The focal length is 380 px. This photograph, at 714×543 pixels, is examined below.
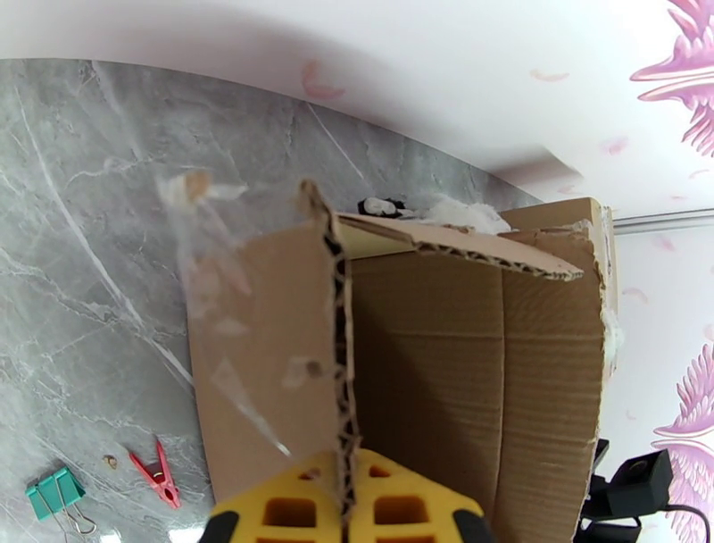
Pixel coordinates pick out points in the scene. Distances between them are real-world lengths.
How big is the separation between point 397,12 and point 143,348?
0.29m

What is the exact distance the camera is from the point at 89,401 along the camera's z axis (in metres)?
0.20

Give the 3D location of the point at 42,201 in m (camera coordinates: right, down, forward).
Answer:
(-0.212, -0.054, 0.186)

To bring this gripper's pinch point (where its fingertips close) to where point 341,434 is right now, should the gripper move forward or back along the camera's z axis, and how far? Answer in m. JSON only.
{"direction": "back", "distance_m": 0.028}

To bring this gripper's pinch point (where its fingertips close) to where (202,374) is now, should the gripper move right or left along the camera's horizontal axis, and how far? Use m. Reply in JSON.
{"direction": "left", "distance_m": 0.105}

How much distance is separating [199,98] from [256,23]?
0.08m

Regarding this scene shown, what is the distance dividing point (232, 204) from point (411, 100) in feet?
0.63

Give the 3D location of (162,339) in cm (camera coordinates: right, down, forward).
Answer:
(-13.2, 4.3, 24.2)

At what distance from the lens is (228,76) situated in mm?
269

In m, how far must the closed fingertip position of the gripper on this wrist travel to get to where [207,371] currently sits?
0.18

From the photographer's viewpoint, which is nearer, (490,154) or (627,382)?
(490,154)

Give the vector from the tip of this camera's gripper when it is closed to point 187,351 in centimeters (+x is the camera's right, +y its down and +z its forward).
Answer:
(-11.9, 0.4, 16.2)

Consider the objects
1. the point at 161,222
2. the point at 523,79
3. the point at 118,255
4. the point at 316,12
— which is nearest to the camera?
the point at 316,12

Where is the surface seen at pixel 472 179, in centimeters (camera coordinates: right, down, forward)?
(16.9, -13.5, 48.0)

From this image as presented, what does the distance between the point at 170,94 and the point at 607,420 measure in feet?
3.47

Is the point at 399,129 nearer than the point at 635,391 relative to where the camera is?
Yes

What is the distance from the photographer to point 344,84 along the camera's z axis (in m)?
0.30

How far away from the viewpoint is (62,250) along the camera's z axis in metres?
0.20

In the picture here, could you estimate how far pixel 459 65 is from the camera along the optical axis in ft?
0.85

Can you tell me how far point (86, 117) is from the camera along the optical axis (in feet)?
0.67

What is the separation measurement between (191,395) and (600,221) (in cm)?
46.9

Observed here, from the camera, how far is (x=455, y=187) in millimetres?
455

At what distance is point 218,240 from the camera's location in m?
0.27

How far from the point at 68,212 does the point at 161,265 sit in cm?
8.4

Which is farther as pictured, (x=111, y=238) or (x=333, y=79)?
(x=333, y=79)

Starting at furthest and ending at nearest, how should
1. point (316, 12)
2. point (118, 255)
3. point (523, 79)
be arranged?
point (523, 79)
point (118, 255)
point (316, 12)

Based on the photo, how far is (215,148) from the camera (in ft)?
0.89
